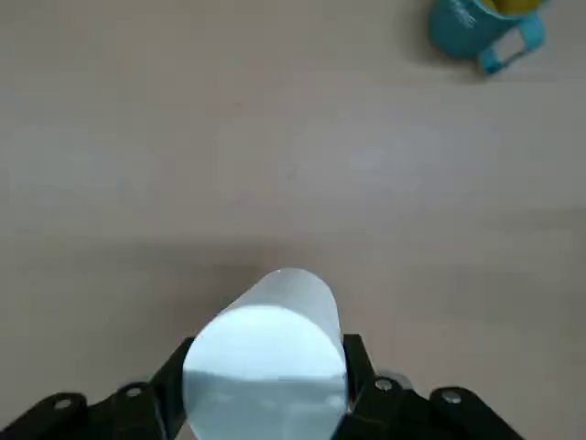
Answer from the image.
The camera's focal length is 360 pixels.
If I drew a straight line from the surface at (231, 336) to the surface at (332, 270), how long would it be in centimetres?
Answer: The 3D distance between the surface at (231, 336) and the surface at (332, 270) comes to 27.7 cm.
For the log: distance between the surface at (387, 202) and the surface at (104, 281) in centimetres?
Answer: In the real scene, the surface at (387, 202) and the surface at (104, 281) are separated by 33.8 cm, point to point.
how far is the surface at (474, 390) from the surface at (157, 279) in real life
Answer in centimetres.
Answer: The segment joining the surface at (157, 279) and the surface at (474, 390) has a length of 38.5 cm.
